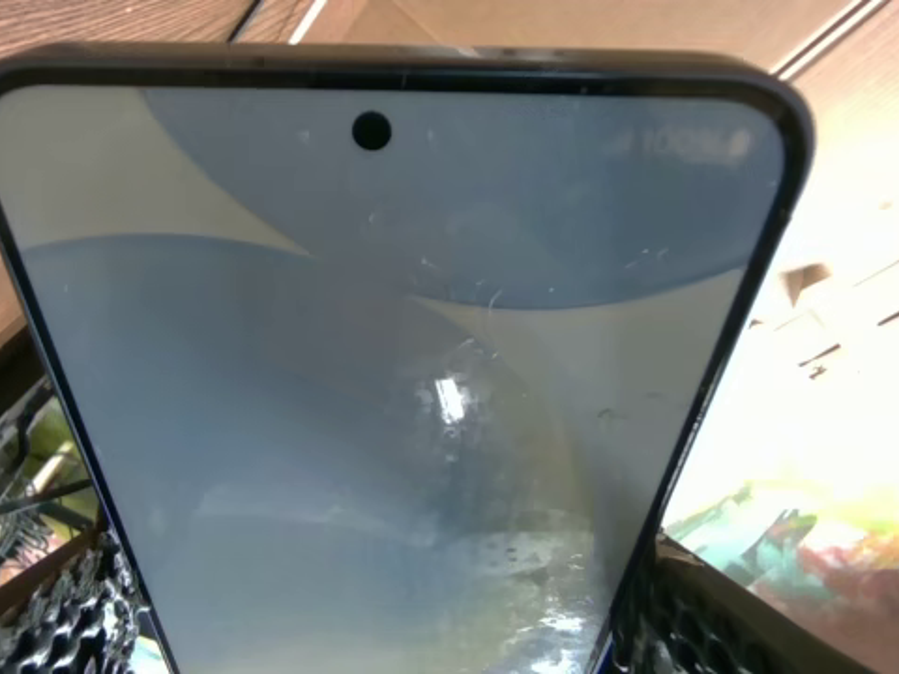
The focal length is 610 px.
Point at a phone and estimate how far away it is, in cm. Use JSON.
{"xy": [386, 263], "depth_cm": 6.0}
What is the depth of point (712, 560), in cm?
130.0
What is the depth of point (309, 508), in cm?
7.9
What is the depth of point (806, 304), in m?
0.905
